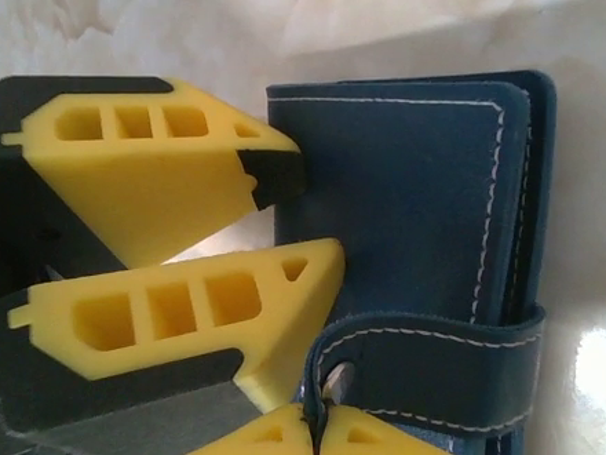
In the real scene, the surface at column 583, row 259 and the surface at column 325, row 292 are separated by 53 mm, point to point.
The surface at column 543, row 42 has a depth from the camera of 105 mm.
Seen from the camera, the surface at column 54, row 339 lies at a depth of 90 mm.
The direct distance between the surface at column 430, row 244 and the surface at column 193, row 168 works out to 57 mm.
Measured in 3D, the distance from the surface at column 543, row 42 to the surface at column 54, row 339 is 105 mm.
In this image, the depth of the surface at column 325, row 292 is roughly 118 mm.
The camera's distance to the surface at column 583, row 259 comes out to 108 mm.
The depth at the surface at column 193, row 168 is 127 mm.
